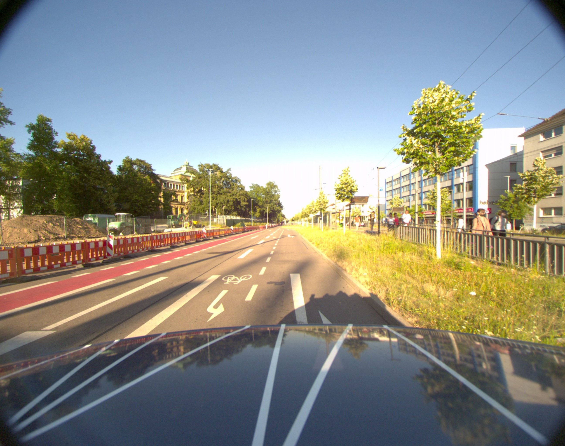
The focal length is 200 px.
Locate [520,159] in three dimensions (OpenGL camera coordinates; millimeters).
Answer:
(45728, 12688, -38312)

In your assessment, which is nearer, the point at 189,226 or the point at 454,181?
the point at 189,226

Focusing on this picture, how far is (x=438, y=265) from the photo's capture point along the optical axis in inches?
221

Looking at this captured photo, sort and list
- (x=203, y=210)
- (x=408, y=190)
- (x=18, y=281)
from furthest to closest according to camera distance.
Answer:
(x=203, y=210), (x=408, y=190), (x=18, y=281)

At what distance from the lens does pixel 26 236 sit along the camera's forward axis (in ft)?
46.3

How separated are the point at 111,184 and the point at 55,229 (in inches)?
1291

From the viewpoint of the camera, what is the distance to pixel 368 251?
884 centimetres

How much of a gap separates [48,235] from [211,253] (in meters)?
14.1

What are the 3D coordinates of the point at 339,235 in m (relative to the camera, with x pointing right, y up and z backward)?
(4.50, -0.88, -16.11)

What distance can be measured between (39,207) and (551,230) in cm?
5933

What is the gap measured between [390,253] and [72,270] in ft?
43.2

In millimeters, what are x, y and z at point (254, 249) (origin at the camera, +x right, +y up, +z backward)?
(-1849, -1551, -12787)

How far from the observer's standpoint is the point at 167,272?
735 centimetres

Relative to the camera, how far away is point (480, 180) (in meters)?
38.6

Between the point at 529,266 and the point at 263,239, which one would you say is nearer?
the point at 529,266

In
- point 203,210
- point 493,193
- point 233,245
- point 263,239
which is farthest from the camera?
point 203,210

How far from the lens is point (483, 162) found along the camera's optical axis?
38.5 metres

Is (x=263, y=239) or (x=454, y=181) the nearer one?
(x=263, y=239)

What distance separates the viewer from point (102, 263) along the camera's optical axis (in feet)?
32.7

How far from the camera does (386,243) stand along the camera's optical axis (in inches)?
376

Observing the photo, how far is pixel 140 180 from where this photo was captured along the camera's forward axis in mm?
43980

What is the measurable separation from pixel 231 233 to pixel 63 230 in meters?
17.6

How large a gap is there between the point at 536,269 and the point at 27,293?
12.6 metres
